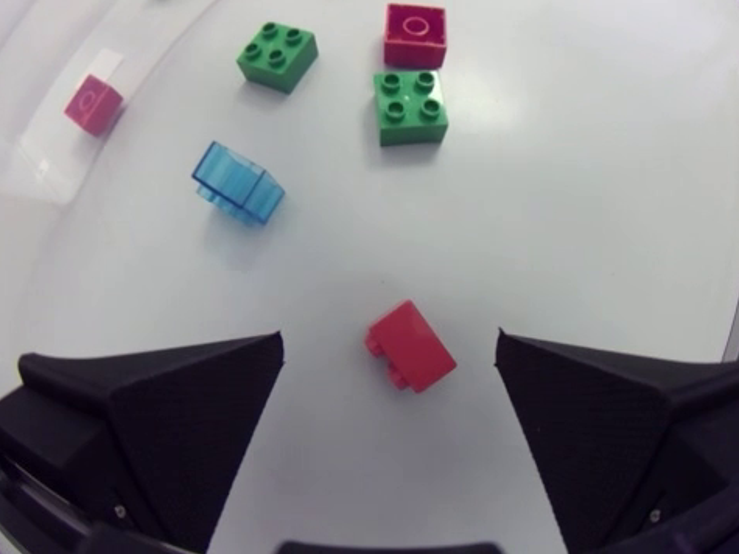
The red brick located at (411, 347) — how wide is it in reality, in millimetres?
My estimate is 22 millimetres.
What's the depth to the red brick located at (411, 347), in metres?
Somewhere near 0.127 metres.
